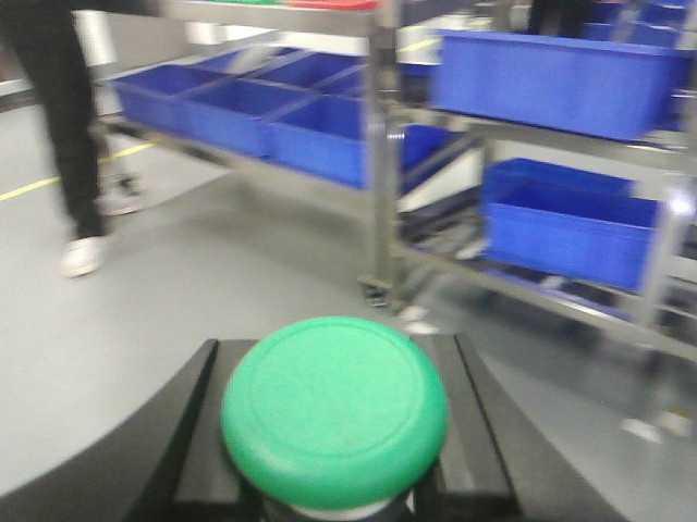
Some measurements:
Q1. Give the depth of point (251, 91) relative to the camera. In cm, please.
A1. 210.6

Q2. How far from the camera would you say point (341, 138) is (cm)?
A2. 155.0

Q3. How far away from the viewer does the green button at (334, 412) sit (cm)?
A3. 8.8

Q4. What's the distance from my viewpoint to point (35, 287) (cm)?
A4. 190.6

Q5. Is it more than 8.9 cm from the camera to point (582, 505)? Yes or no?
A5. No.

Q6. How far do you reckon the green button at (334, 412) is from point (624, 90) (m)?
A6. 1.103

